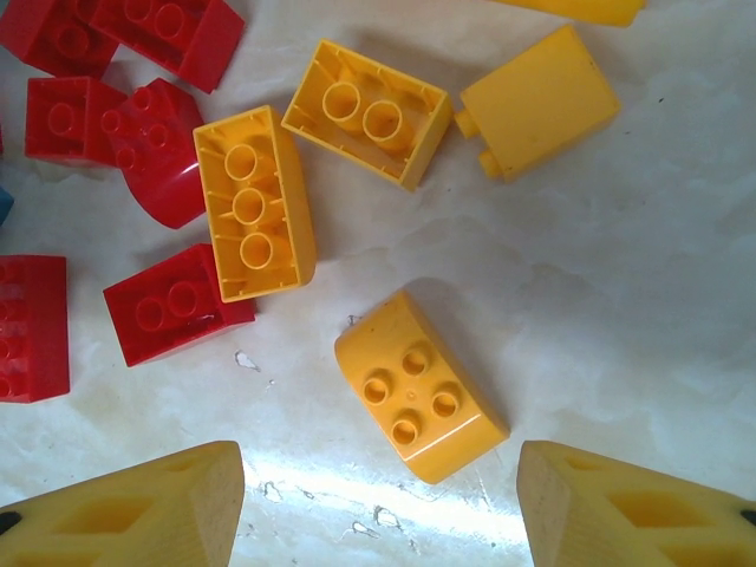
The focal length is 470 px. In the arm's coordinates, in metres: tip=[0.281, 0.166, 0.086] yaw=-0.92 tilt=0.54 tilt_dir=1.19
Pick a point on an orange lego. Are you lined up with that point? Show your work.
Orange lego: at (408, 378)
Where the gripper would land: (432, 401)
Error right in the image ≈ -0.007 m
Error up in the image ≈ 0.007 m
Image right, in the arm's axes = (cos(yaw), sin(yaw)) = (cos(-0.92), sin(-0.92)) = (0.606, -0.796)
Image up, in the arm's axes = (-sin(yaw), cos(yaw)) = (0.796, 0.606)
Move = error right × image right + error up × image up = -0.007 × (0.606, -0.796) + 0.007 × (0.796, 0.606) = (0.001, 0.010) m
New position = tip + move = (0.281, 0.166) + (0.001, 0.010) = (0.282, 0.176) m
Length of the move = √(0.001² + 0.010²) = 0.010 m
Lined up (within 0.02 m)? 0.010 < 0.02, so yes
